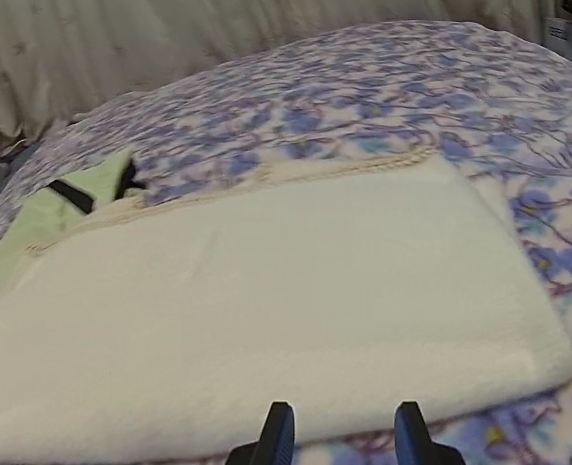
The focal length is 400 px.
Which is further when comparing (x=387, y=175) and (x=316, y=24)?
(x=316, y=24)

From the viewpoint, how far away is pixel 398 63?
728 millimetres

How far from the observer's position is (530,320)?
0.715 ft

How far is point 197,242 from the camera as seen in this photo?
1.194 ft

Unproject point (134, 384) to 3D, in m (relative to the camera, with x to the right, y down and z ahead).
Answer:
(-0.112, 0.103, 0.255)

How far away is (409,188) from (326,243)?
0.110 m

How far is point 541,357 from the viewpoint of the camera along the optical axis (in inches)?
7.73

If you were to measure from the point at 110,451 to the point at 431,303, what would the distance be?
0.821 feet

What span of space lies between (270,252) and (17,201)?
792 millimetres

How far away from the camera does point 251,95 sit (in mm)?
754

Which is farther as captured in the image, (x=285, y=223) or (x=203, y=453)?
(x=285, y=223)

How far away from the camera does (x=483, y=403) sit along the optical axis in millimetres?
190

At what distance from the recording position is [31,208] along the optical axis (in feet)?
1.933

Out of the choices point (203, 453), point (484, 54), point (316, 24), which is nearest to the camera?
point (203, 453)

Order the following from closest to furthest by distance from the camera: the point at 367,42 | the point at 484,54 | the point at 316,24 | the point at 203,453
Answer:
the point at 203,453 → the point at 484,54 → the point at 367,42 → the point at 316,24

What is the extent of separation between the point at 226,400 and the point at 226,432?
21 millimetres

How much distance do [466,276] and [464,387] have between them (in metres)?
0.093

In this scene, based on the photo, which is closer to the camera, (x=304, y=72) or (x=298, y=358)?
(x=298, y=358)

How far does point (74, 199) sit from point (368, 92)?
0.499 m

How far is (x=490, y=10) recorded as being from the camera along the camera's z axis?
0.991 m

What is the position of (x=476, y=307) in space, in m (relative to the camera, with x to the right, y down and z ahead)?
(0.128, 0.047, 0.241)

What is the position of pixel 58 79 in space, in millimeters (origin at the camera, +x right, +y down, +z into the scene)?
(-872, -620, 1251)

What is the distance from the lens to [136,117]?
0.954 meters
